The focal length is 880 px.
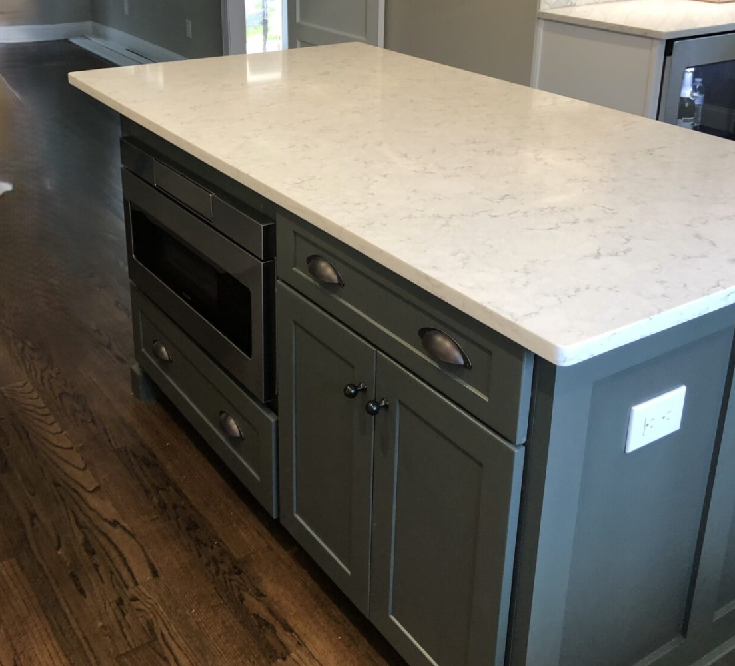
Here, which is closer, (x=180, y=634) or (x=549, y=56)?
(x=180, y=634)

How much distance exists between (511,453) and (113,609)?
1.12 m

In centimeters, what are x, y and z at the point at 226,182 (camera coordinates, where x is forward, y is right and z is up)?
(184, -30, 32)

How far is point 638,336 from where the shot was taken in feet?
3.68

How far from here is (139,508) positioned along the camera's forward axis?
2.25 metres

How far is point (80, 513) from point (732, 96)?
9.06ft

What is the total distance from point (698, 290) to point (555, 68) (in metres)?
2.44

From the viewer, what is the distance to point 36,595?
1.96m

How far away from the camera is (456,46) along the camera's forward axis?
159 inches

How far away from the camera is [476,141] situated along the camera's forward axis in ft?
6.10

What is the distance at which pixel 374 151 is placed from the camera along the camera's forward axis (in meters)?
1.78

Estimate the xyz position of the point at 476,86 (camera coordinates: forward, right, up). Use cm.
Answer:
(234, 29, 66)

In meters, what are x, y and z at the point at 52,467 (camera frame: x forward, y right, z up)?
(2.41, -0.87, -0.37)

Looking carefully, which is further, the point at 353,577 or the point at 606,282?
the point at 353,577

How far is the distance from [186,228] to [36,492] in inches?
33.3

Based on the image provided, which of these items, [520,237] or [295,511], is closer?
[520,237]

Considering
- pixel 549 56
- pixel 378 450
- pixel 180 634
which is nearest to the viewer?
pixel 378 450

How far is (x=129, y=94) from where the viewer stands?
2152 millimetres

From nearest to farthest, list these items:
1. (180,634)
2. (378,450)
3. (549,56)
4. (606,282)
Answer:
1. (606,282)
2. (378,450)
3. (180,634)
4. (549,56)

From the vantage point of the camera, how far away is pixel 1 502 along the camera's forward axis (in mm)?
2268

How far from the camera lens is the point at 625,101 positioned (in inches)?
123

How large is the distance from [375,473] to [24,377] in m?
1.71

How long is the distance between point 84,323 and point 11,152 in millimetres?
2515
